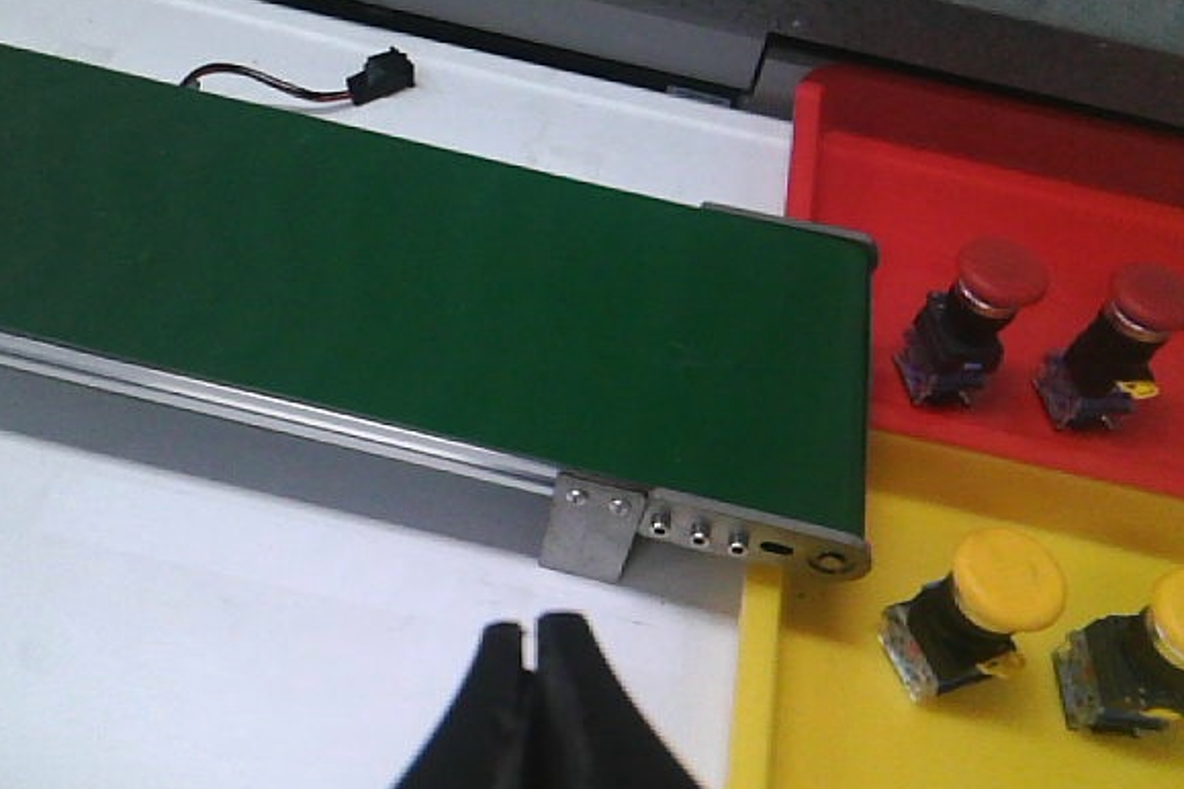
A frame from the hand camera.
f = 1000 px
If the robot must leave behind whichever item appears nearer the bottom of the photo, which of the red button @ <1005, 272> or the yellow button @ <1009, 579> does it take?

the red button

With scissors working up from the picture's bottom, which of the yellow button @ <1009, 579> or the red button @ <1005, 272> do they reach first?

the yellow button

